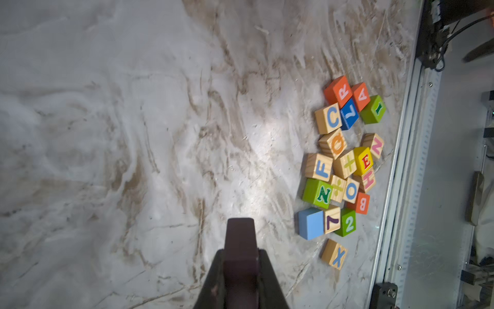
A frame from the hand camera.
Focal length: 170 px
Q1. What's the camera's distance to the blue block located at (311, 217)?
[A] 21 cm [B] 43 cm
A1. A

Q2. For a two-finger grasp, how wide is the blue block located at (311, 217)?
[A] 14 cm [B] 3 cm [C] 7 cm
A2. B

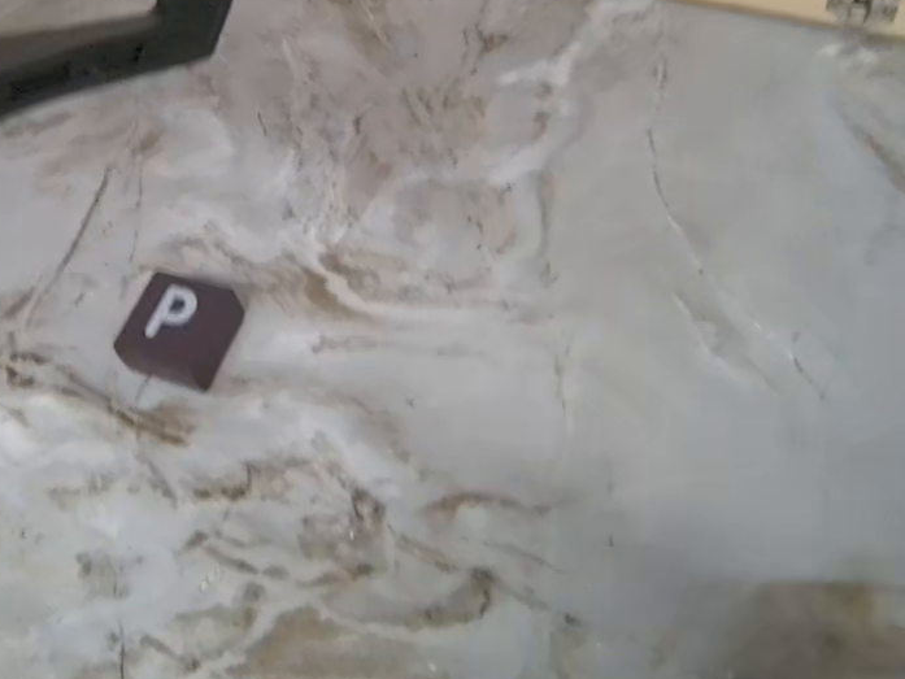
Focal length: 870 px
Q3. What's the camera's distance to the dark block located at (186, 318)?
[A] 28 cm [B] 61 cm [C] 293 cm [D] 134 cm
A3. A

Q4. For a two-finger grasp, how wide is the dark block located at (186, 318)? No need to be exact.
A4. 3 cm

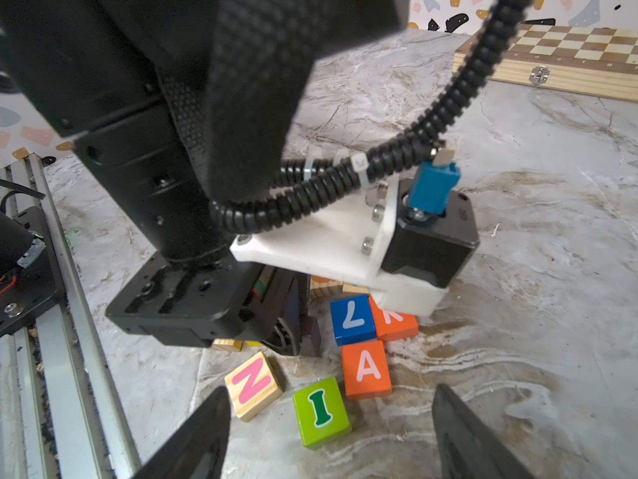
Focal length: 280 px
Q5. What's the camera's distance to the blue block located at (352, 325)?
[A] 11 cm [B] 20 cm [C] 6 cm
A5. B

